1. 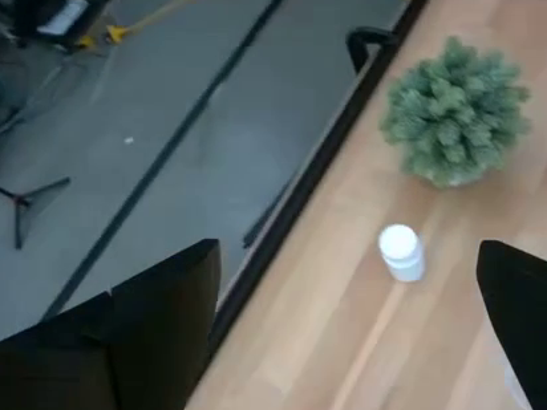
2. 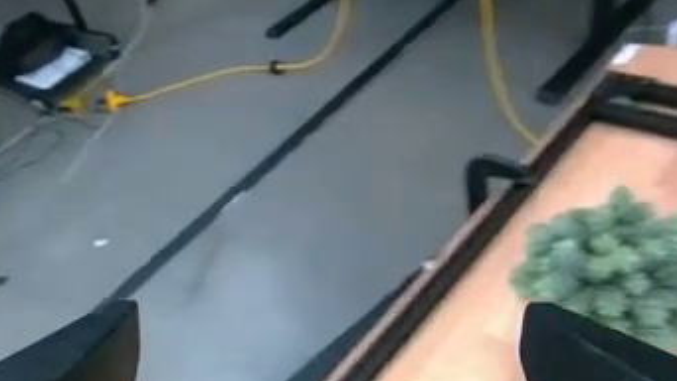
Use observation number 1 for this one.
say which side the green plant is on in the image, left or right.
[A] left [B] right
B

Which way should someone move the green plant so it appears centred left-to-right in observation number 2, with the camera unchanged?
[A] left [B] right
A

